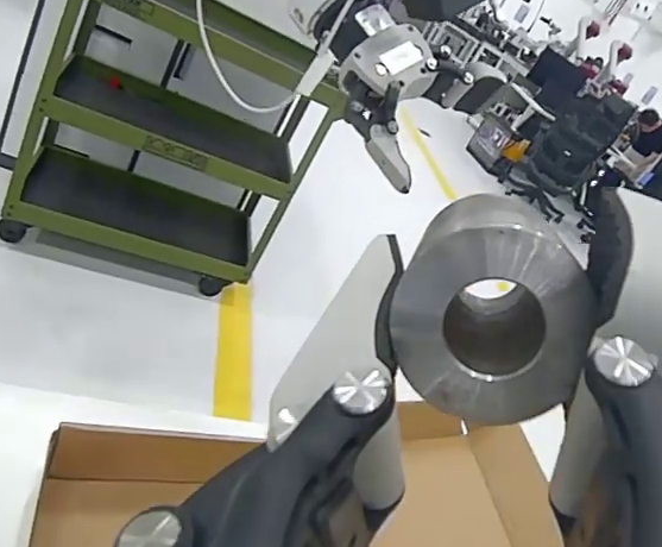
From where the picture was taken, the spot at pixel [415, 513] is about 0.58 meters away.
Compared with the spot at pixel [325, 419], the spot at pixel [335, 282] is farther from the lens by 2.02 meters.
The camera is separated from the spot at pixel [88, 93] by 1.53 meters.
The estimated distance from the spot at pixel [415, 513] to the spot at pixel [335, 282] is 1.55 meters.
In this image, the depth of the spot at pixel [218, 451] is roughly 0.62 meters.
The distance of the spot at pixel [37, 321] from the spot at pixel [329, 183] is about 1.49 meters.
